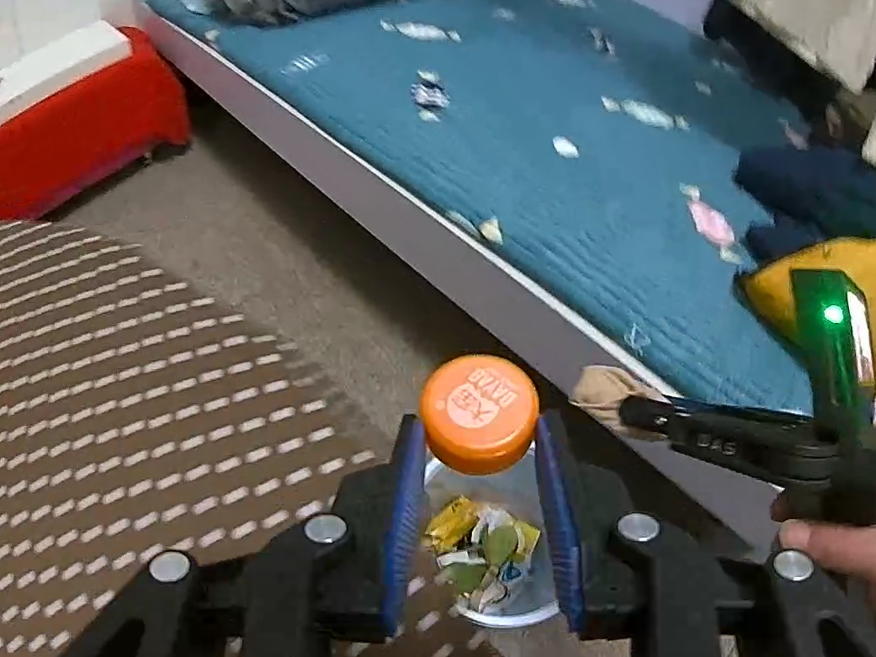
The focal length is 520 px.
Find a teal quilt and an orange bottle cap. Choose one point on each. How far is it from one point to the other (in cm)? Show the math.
Teal quilt: pixel (515, 116), depth ≈ 81.8 cm
Orange bottle cap: pixel (479, 415), depth ≈ 12.2 cm
Difference across the image ≈ 33.5 cm
Depth difference = 81.8 - 12.2 = 69.6 cm
Distance = √(difference across the image² + depth difference²) = √(33.5² + 69.6²) = 77.2 cm
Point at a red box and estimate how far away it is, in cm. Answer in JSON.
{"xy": [50, 125], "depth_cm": 85.9}
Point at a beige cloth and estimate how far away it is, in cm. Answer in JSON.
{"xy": [602, 388], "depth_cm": 31.7}
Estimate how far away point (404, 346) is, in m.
1.00
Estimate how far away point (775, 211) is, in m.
0.76
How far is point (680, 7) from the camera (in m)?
1.31
